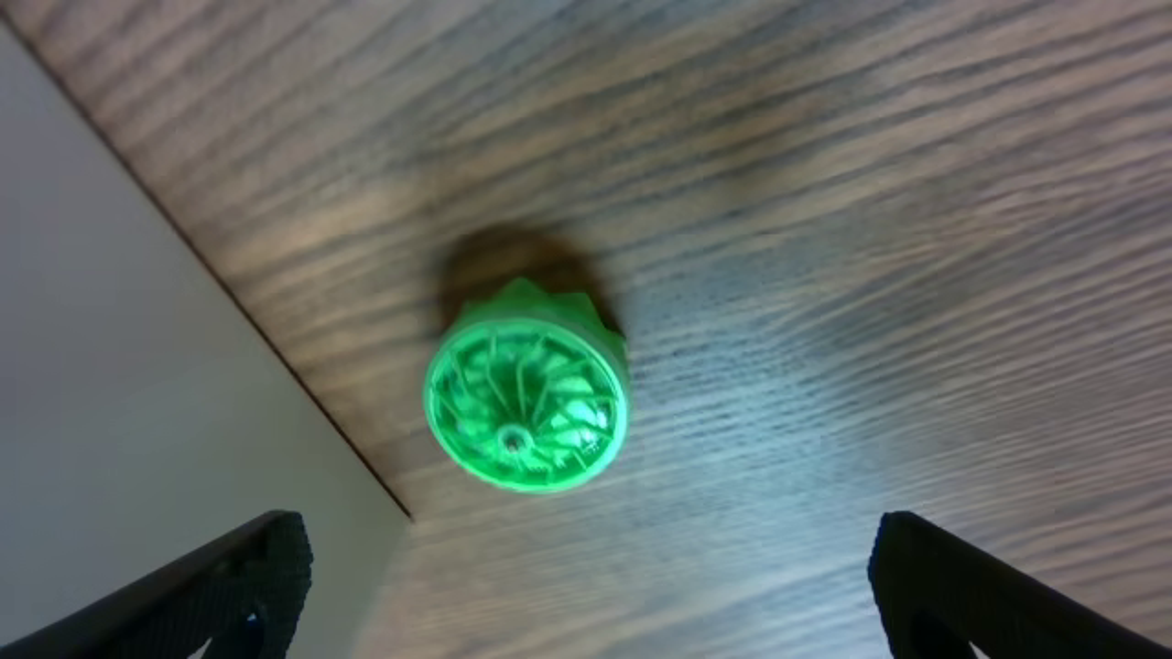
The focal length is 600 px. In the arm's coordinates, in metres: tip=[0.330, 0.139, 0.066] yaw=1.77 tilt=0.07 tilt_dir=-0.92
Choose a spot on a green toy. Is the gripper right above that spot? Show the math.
Green toy: at (526, 385)
Where the gripper would land: (593, 383)
Offset right in the image ≈ -0.015 m
Offset up in the image ≈ -0.001 m
Image right, in the arm's axes = (cos(yaw), sin(yaw)) = (cos(1.77), sin(1.77)) = (-0.198, 0.980)
Image up, in the arm's axes = (-sin(yaw), cos(yaw)) = (-0.980, -0.198)
Move = offset right × image right + offset up × image up = -0.015 × (-0.198, 0.980) + (-0.001) × (-0.980, -0.198) = (0.004, -0.015) m
Target = tip + move = (0.330, 0.139) + (0.004, -0.015) = (0.334, 0.124) m
Length of the move = √(0.004² + (-0.015)²) = 0.016 m
Lined up (within 0.02 m)? 0.016 < 0.02, so yes
